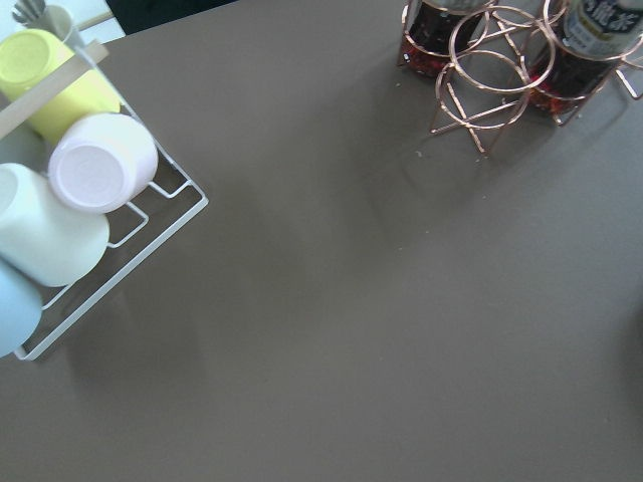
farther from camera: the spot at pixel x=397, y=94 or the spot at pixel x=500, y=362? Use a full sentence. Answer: Of the spot at pixel x=397, y=94 and the spot at pixel x=500, y=362, the one with the larger depth is the spot at pixel x=397, y=94.
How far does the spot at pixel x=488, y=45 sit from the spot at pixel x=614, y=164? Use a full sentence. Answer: From the spot at pixel x=614, y=164 to the spot at pixel x=488, y=45 it is 184 mm.
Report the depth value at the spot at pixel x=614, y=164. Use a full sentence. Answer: The spot at pixel x=614, y=164 has a depth from the camera of 475 mm.
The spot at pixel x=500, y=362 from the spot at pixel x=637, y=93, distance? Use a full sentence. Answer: distance from the spot at pixel x=500, y=362 to the spot at pixel x=637, y=93 is roughly 328 mm
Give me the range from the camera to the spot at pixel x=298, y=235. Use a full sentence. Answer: The depth at the spot at pixel x=298, y=235 is 466 mm.
